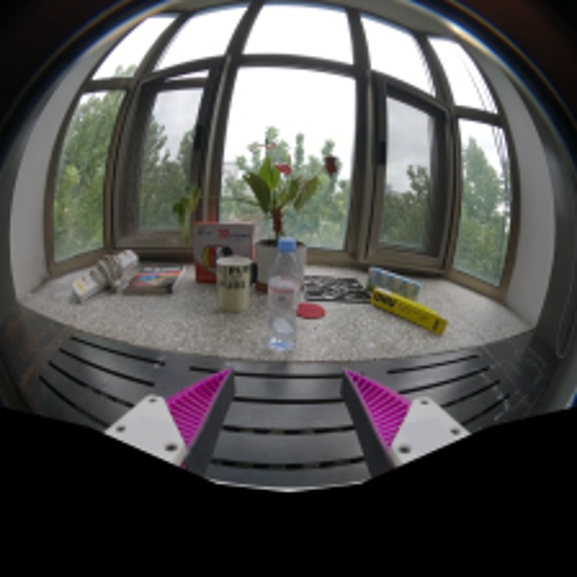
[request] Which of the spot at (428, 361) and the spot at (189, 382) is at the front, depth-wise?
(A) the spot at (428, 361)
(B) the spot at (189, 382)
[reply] B
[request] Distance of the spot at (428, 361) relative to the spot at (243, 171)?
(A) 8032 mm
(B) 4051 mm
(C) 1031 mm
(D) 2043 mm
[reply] C
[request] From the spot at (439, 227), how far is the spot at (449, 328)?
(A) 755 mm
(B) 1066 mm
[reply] A
